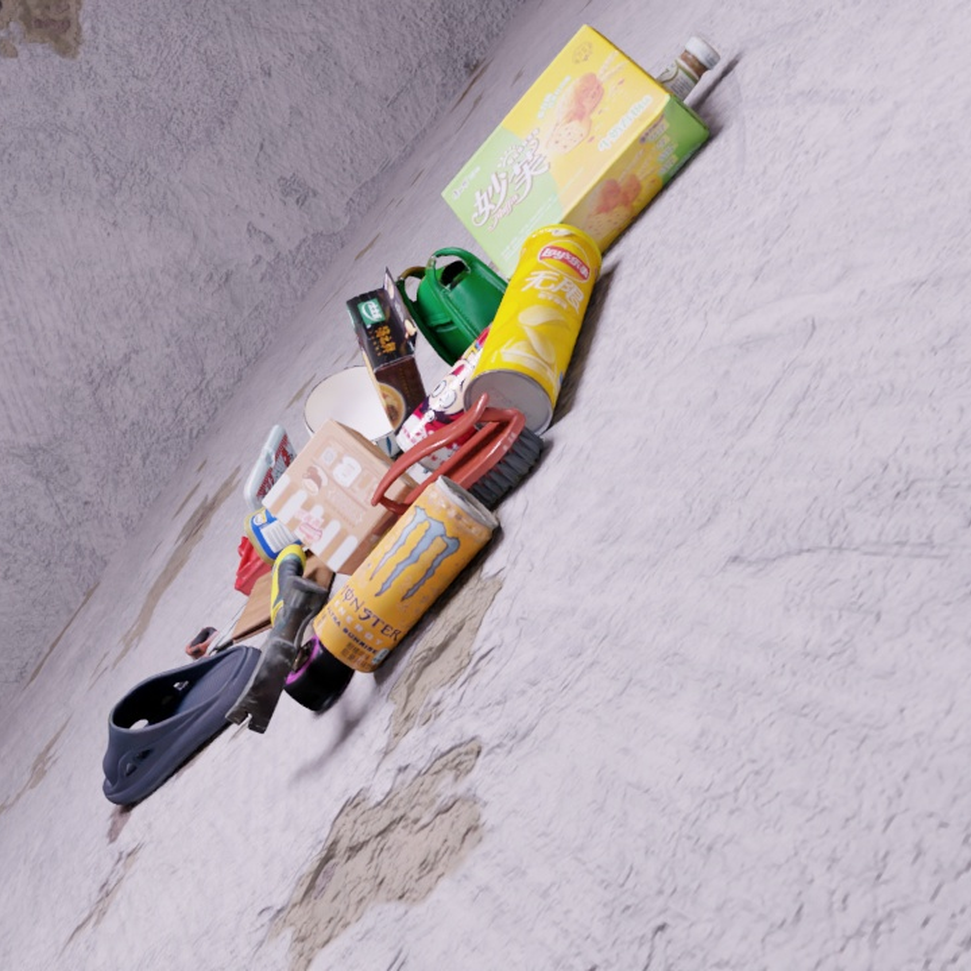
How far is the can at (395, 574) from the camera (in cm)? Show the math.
Opposite edges: (474, 496), (335, 657)
Real size parallel to the image plane: about 15.3 cm
Apparent size = sqrt((474 - 335)^2 + (657 - 496)^2) = 213 px
Focal length: about 1240 px
Distance from the camera = focal length * real size / apparent size = 1240 * 15.3 / 213 = 89.1 cm
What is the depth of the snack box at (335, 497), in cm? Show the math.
Opposite edges: (380, 448), (303, 545)
Real size parallel to the image plane: about 10.5 cm
Apparent size = sqrt((380 - 303)^2 + (545 - 448)^2) = 124 px
Distance from the camera = focal length * real size / apparent size = 1240 * 10.5 / 124 = 105.0 cm
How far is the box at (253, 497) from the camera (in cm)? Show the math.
Opposite edges: (279, 424), (240, 593)
Real size parallel to the image plane: about 20.6 cm
Apparent size = sqrt((279 - 240)^2 + (593 - 424)^2) = 173 px
Distance from the camera = focal length * real size / apparent size = 1240 * 20.6 / 173 = 147.7 cm
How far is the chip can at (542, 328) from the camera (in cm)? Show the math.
Opposite edges: (568, 224), (509, 407)
Real size parallel to the image plane: about 15.5 cm
Apparent size = sqrt((568 - 509)^2 + (407 - 224)^2) = 192 px
Distance from the camera = focal length * real size / apparent size = 1240 * 15.5 / 192 = 100.1 cm
